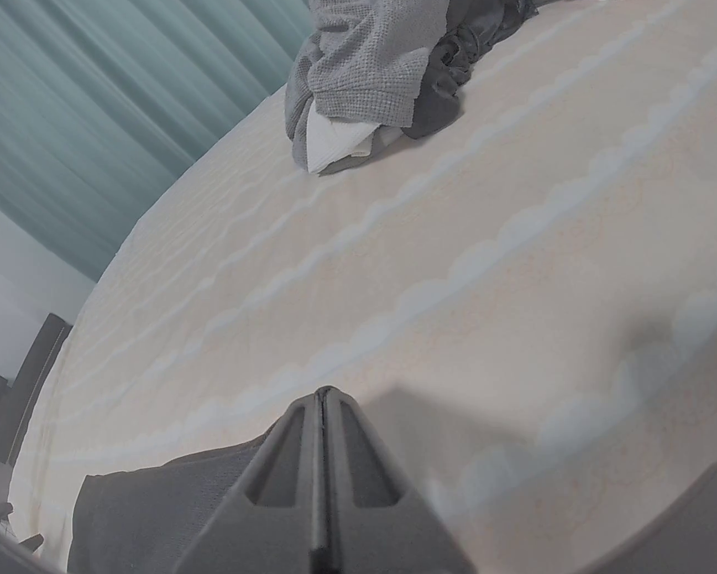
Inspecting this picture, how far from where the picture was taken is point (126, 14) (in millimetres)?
681

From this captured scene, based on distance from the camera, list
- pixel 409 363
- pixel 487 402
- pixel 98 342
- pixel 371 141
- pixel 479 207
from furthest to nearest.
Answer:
pixel 98 342 > pixel 371 141 > pixel 479 207 > pixel 409 363 > pixel 487 402

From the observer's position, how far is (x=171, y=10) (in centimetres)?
74.8

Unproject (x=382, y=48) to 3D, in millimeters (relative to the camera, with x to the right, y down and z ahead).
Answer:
(22, -160, 157)

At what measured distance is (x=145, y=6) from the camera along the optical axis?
0.69 m

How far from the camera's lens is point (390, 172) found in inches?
7.92

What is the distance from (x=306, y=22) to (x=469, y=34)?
4.026 ft

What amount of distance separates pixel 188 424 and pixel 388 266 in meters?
0.17

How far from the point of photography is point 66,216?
137.6 cm

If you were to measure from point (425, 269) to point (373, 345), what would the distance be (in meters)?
0.04

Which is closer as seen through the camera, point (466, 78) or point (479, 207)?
point (479, 207)

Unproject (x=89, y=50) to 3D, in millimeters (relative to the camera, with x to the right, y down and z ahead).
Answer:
(-1313, -1154, 729)

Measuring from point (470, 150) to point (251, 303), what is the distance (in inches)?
7.37

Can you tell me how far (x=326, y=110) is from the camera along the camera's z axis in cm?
19.2

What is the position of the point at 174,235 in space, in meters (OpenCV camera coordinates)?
(-0.358, -0.093, 0.483)

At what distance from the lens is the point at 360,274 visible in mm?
164

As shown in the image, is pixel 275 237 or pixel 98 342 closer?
pixel 275 237

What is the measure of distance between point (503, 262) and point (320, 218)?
0.14 meters

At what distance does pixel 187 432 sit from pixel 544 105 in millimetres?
323

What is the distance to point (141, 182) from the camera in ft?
4.50

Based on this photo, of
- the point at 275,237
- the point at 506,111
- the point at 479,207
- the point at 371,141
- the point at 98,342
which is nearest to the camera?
the point at 479,207

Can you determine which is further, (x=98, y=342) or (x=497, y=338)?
(x=98, y=342)

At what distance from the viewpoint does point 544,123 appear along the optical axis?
0.469 feet
